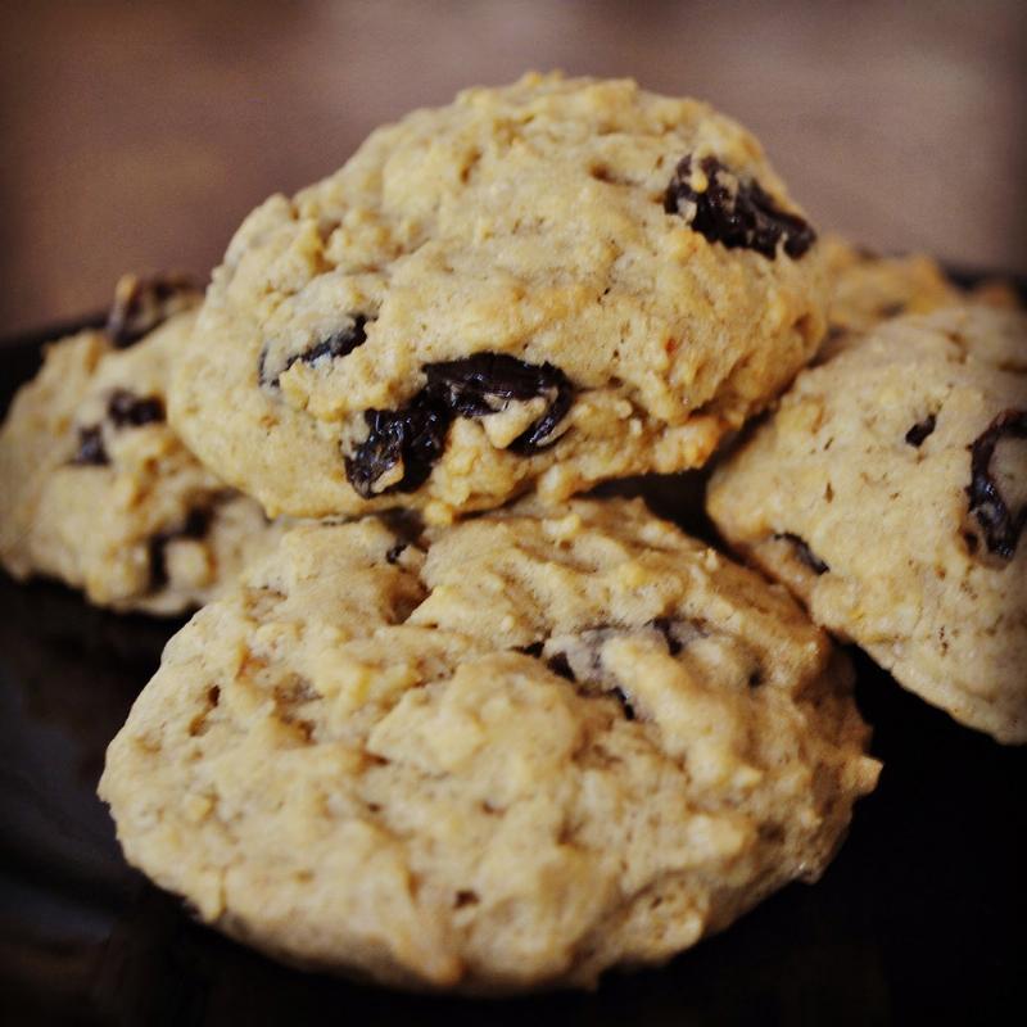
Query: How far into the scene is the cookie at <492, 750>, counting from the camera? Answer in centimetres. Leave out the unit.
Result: 13.8
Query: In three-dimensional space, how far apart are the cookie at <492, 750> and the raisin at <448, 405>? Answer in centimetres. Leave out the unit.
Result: 3.2
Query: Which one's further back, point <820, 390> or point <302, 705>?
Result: point <820, 390>
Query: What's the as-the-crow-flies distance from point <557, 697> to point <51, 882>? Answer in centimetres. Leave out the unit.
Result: 4.5
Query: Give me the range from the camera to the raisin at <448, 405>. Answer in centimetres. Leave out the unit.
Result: 15.4
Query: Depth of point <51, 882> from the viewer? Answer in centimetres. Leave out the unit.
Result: 14.8
